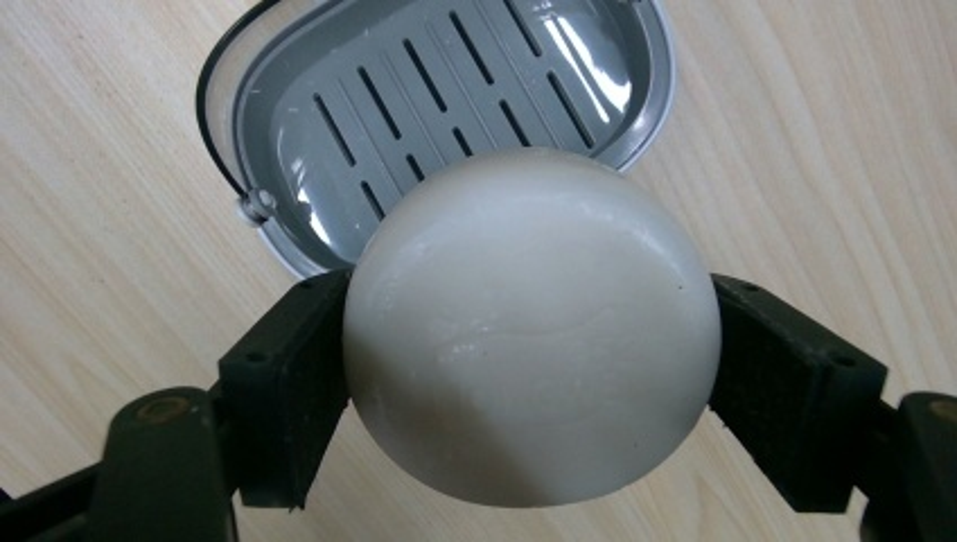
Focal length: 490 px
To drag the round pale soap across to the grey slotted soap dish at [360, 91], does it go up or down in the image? Up.
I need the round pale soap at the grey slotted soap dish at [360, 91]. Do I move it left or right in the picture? Left.
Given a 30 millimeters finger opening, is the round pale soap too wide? Yep.
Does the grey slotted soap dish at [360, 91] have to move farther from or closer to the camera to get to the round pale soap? Closer.
